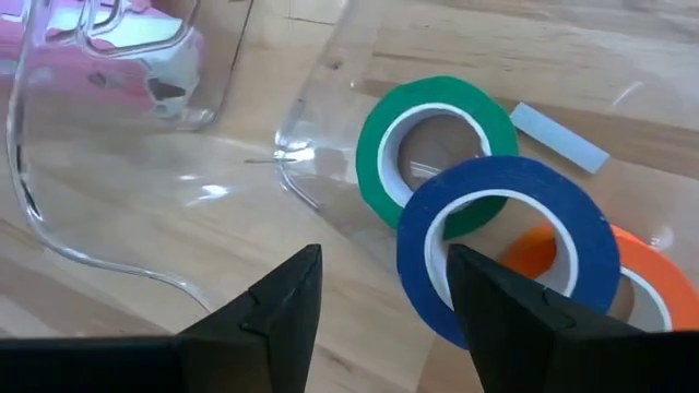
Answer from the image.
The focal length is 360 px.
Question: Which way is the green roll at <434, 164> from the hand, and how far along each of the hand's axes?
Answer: right: 24 mm, then up: 13 mm, then forward: 59 mm

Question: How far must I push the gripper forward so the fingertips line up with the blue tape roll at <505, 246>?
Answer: around 39 mm

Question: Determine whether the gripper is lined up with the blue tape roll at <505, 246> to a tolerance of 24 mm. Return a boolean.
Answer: false

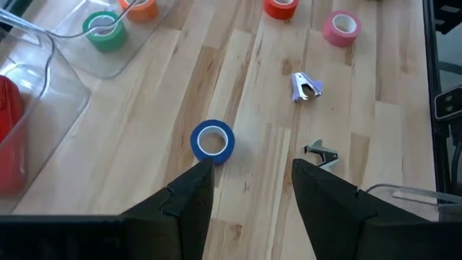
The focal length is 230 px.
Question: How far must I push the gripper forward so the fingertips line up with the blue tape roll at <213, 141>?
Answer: around 224 mm

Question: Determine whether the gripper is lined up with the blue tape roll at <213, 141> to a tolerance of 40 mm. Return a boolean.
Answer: false

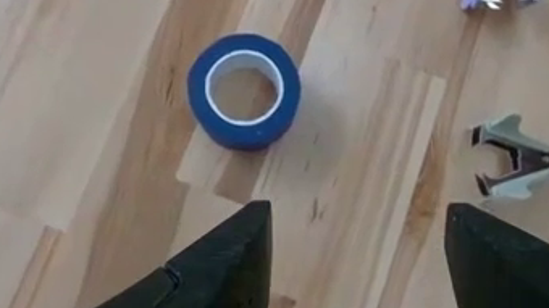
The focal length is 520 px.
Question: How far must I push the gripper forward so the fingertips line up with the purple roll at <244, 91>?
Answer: around 203 mm

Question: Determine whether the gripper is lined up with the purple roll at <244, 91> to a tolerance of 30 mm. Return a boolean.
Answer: false

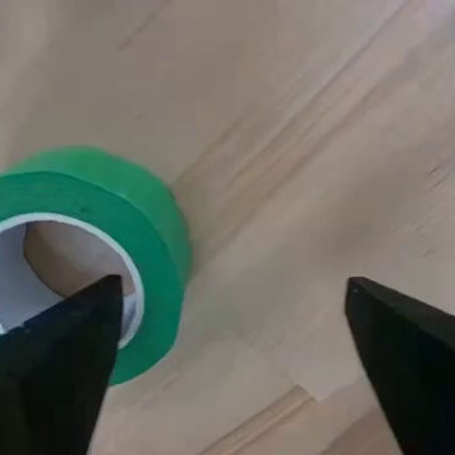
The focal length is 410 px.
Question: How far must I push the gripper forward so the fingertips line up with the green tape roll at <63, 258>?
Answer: around 11 mm

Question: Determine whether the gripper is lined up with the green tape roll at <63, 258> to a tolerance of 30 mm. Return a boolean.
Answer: false

